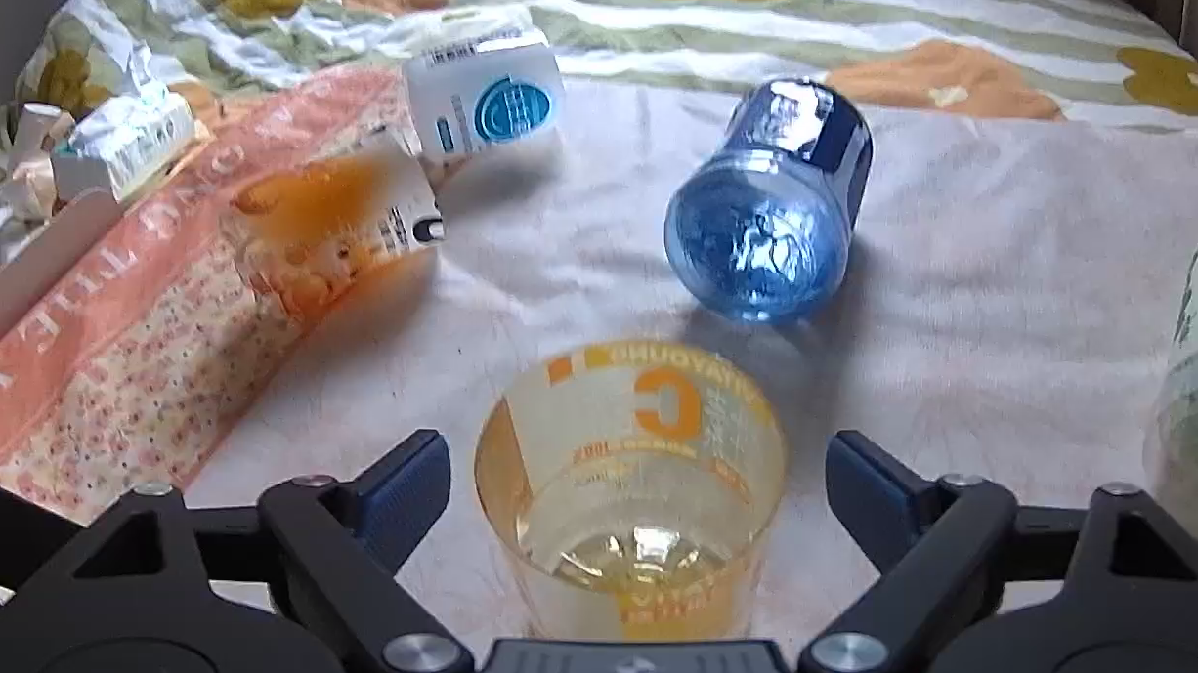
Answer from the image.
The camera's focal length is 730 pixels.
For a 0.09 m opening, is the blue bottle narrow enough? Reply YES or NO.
YES
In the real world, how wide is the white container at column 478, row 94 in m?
about 0.075 m
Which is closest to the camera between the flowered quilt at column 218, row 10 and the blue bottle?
the blue bottle
